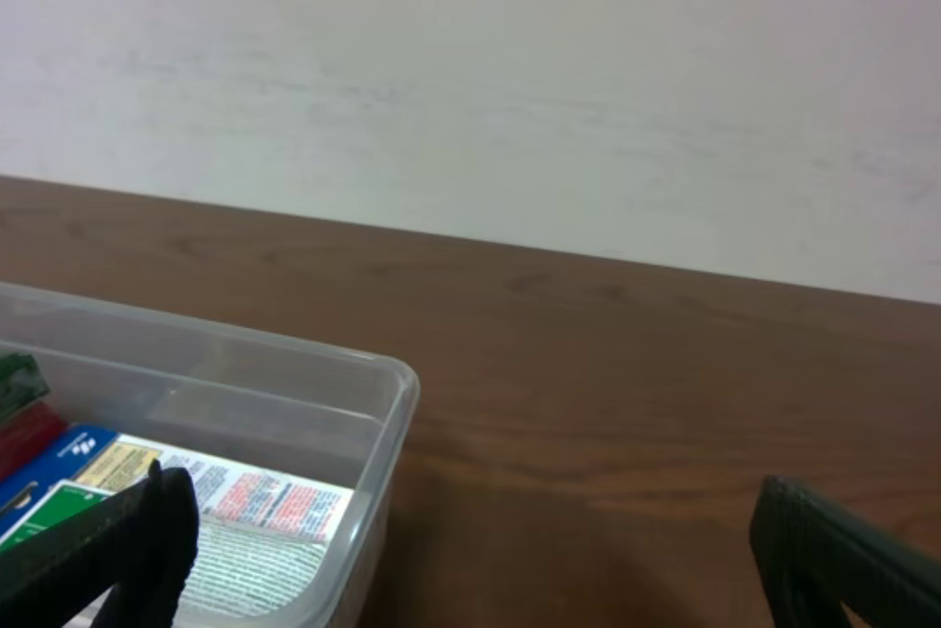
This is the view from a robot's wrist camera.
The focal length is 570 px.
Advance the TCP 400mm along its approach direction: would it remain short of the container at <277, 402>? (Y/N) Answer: N
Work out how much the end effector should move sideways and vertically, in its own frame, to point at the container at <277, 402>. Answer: Go 96mm left and 83mm down.
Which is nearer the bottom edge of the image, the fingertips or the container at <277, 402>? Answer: The fingertips are closer to the bottom edge than the container at <277, 402>.
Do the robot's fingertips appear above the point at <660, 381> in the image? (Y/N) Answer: N.
